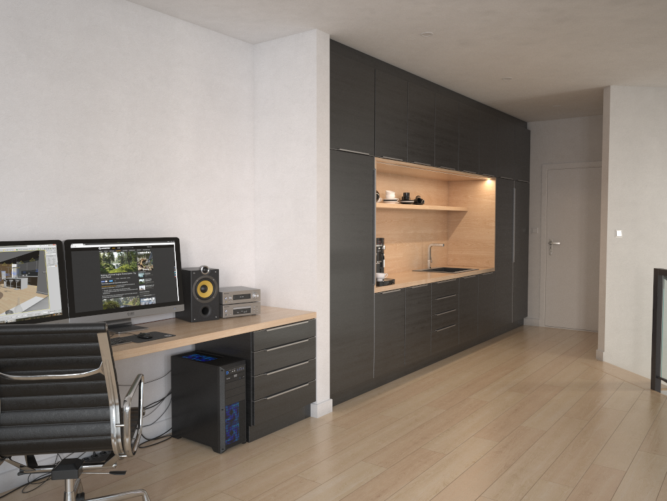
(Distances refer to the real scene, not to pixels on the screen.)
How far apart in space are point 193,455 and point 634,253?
4.60m

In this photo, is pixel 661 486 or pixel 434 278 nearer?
pixel 661 486

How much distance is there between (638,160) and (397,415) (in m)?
3.62

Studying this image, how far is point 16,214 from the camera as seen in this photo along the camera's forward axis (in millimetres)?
2980

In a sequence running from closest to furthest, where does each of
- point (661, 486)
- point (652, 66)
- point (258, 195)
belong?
point (661, 486) → point (258, 195) → point (652, 66)

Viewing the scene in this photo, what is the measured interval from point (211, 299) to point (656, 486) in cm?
272

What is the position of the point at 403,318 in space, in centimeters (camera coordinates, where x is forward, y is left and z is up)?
(505, -61, -59)

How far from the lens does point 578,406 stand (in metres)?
4.34

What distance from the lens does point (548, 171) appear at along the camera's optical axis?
7.52 m

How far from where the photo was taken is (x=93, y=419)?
234 cm

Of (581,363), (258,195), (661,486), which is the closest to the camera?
(661,486)

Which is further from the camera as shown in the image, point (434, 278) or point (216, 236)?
point (434, 278)

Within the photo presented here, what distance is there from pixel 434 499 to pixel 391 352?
2060mm

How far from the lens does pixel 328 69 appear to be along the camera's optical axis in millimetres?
4078

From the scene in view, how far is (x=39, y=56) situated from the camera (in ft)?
10.0

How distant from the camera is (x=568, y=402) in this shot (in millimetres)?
4433

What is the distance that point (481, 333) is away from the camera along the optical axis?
6467 millimetres

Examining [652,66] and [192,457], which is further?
[652,66]

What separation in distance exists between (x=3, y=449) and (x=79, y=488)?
2.03 feet

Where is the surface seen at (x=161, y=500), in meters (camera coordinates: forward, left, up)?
(2.87, 0.86, -1.24)

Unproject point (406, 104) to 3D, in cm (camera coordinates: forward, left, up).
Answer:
(498, -63, 126)

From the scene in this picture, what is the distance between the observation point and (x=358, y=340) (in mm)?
4489

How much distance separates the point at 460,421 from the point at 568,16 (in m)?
2.78
